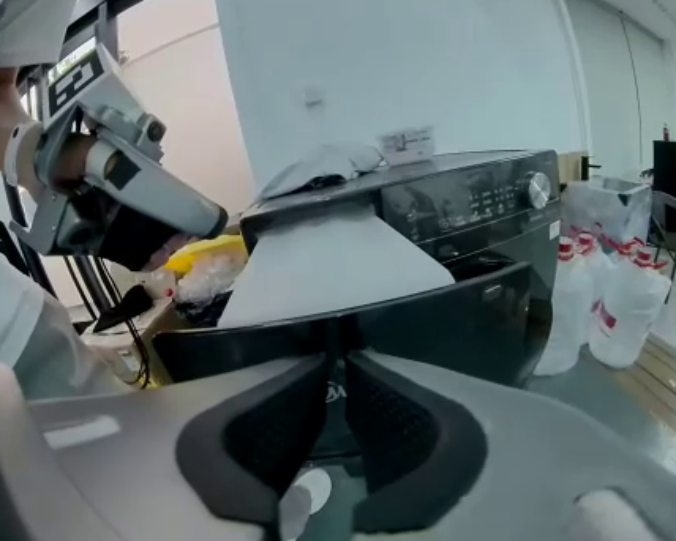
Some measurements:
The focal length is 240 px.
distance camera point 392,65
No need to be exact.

Roughly 91 cm from the viewpoint.

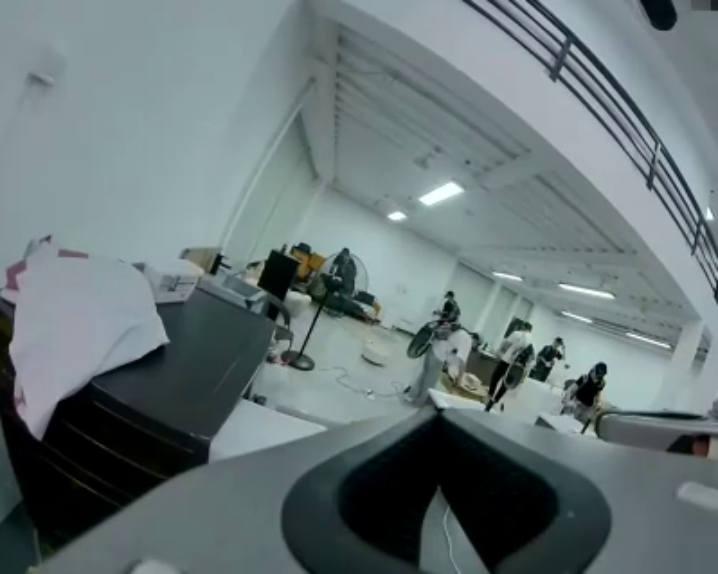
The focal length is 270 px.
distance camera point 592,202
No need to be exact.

Roughly 156 cm from the viewpoint.

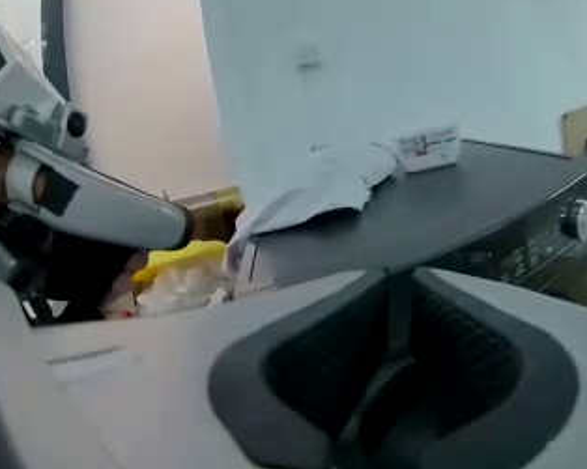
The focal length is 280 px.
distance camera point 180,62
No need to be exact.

Roughly 124 cm from the viewpoint.

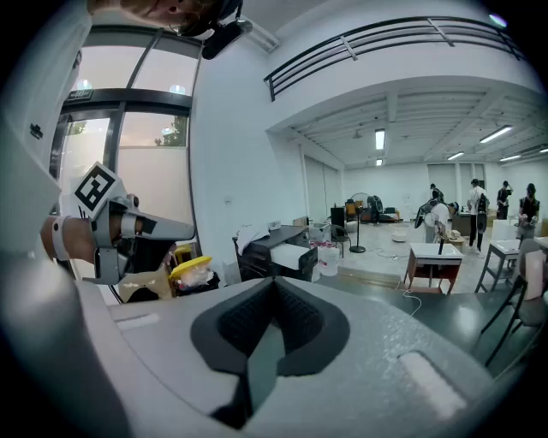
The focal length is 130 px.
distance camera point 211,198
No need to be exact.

Roughly 143 cm from the viewpoint.

